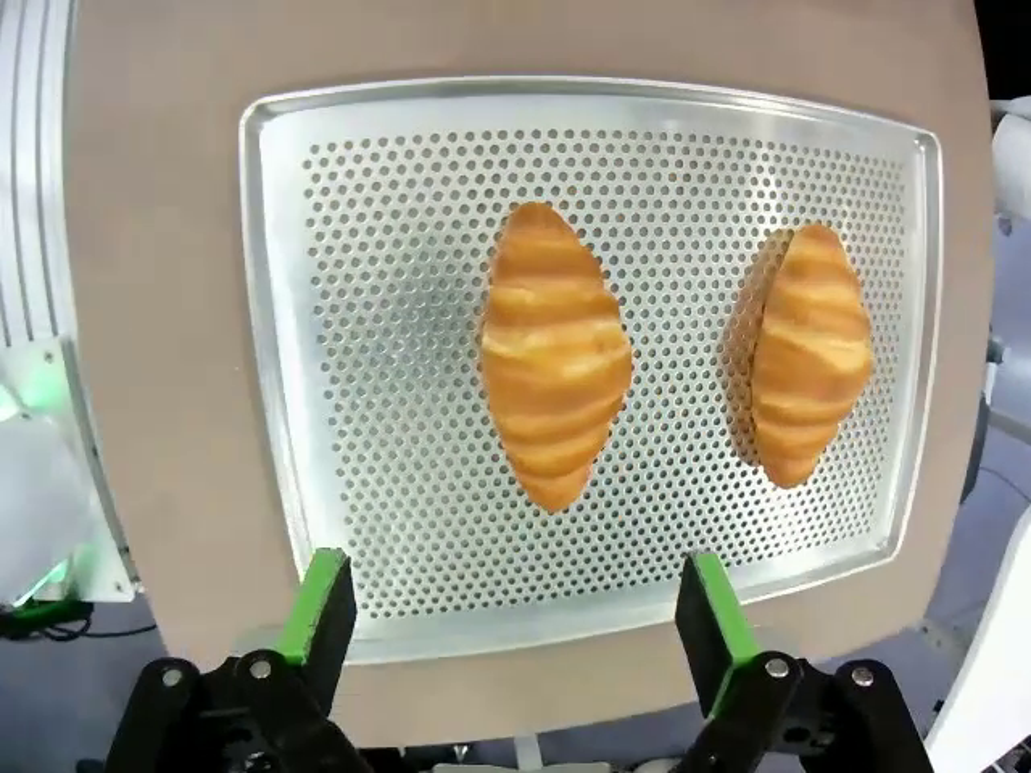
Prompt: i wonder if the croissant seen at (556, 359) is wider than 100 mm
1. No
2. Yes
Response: 1

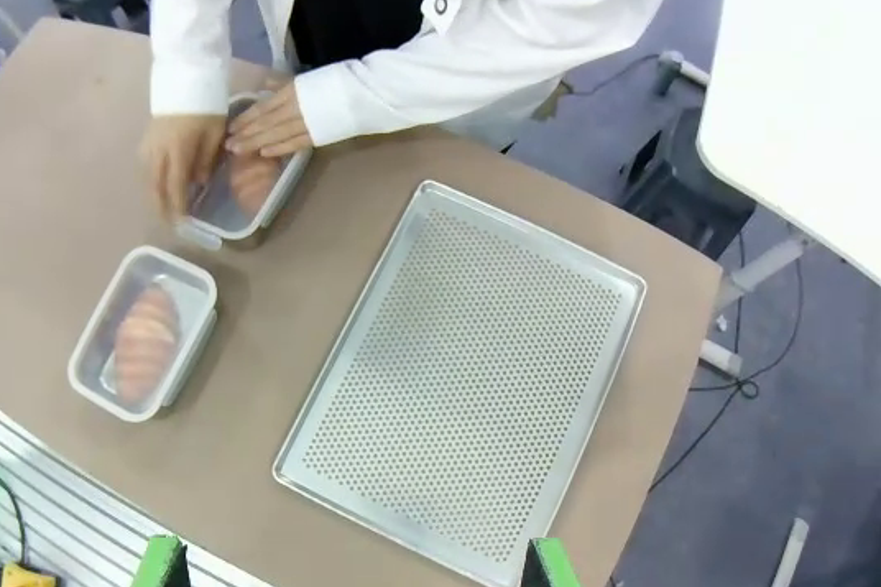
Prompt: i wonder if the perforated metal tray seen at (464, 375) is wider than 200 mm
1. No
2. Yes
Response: 2

